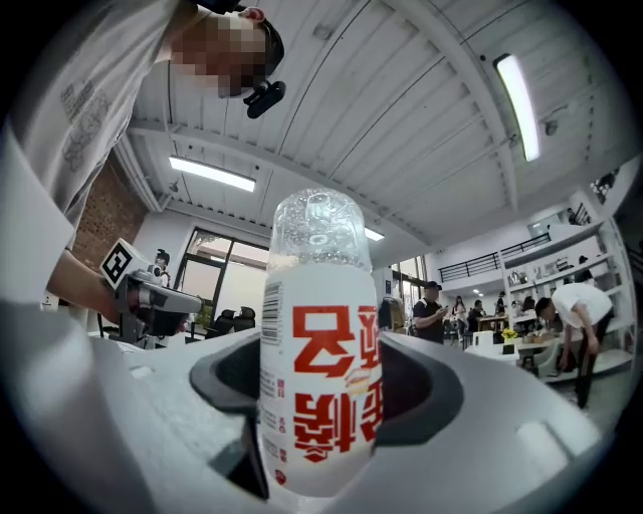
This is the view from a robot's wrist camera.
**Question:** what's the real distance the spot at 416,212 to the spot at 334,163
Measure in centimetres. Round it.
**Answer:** 171 centimetres.

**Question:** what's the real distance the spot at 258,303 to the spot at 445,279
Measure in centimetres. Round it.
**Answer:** 788 centimetres.

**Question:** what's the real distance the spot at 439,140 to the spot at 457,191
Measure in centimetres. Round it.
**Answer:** 101 centimetres.

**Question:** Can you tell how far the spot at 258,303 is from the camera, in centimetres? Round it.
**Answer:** 317 centimetres.

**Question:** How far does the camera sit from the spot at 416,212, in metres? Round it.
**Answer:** 2.40 metres.

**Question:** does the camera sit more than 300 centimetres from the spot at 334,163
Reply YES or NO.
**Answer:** NO.

